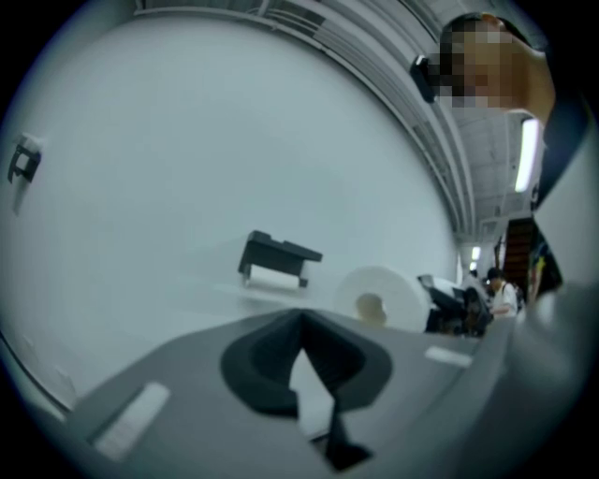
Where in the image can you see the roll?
[380,297]

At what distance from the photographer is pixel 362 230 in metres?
0.556

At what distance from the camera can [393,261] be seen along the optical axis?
660 millimetres

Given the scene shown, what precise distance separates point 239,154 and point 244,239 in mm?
244

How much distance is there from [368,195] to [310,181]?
316 millimetres

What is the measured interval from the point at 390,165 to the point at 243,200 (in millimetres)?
932

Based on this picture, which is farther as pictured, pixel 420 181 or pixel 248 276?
pixel 420 181

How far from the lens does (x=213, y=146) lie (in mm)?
317

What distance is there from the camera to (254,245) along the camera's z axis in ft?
1.121

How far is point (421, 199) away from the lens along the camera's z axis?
1.004 metres

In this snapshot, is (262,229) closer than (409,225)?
Yes

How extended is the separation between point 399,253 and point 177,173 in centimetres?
99.5

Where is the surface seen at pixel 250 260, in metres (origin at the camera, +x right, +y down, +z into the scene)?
(-0.126, 0.054, 0.336)

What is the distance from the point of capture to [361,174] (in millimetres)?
598

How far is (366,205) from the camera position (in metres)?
0.586

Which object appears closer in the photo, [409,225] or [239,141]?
[239,141]

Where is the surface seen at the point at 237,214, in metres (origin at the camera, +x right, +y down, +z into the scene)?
(-0.163, -0.062, 0.340)

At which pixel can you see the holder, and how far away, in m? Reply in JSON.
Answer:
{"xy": [276, 254], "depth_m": 0.371}

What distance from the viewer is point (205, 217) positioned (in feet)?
0.992
